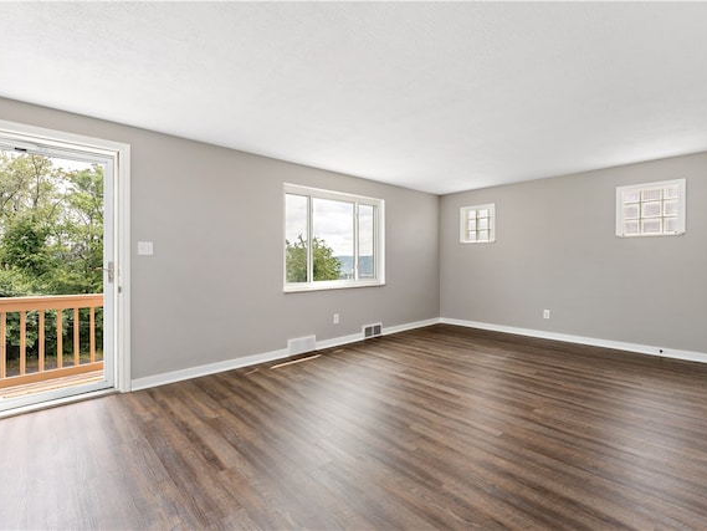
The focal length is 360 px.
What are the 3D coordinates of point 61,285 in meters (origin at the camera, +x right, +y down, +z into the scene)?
(-2.83, 0.19, 3.46)

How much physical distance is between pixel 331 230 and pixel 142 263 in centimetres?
252

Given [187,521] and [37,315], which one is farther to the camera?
[37,315]

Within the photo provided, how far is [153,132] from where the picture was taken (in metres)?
3.38

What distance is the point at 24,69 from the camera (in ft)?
7.39

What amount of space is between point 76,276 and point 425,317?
5005 millimetres

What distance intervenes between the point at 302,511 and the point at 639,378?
141 inches

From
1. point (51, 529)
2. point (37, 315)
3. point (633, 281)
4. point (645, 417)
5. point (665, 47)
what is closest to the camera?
point (51, 529)

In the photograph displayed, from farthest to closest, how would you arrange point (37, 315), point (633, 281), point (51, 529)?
1. point (633, 281)
2. point (37, 315)
3. point (51, 529)

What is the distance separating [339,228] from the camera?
529 centimetres

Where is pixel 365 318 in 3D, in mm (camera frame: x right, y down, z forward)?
(177, 794, 5416)

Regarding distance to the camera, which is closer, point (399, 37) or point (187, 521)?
point (187, 521)

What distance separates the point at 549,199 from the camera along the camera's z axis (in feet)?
17.6

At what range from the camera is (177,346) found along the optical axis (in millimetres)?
3519

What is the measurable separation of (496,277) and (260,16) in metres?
5.19

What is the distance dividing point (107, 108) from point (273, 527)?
10.3 ft

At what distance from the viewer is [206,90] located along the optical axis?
8.45 ft

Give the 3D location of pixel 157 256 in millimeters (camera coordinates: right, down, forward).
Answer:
(-1856, -81, 3399)

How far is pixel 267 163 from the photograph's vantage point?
13.9 ft

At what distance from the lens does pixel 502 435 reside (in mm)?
2447

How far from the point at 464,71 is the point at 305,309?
126 inches

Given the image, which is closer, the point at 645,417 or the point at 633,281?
the point at 645,417

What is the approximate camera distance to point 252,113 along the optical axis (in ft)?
9.86
